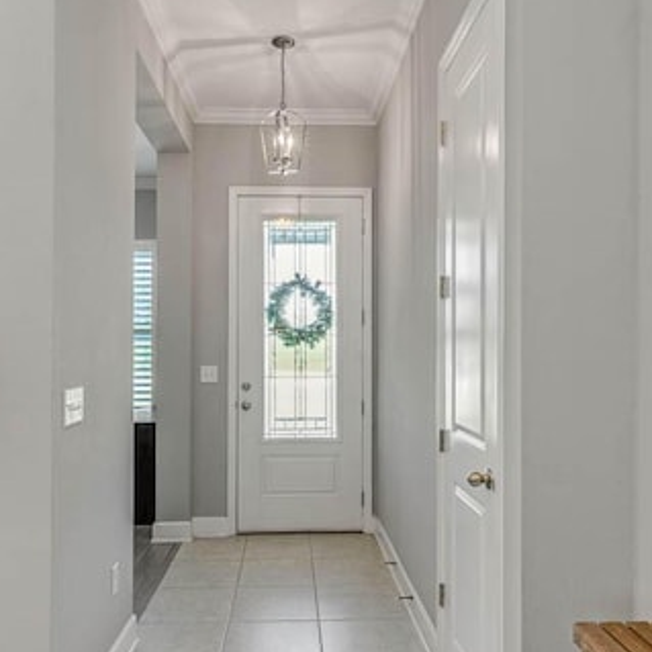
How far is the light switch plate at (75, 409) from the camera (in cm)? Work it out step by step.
Edges: (74, 386), (73, 426)
Real size ≈ 12.9 cm
Size in pixels = √((74 − 73)² + (426 − 386)²) = 40 px
Focal length ≈ 660 px
Distance = focal length × real size ÷ size in pixels = 660 × 12.9 ÷ 40 = 212.8 cm
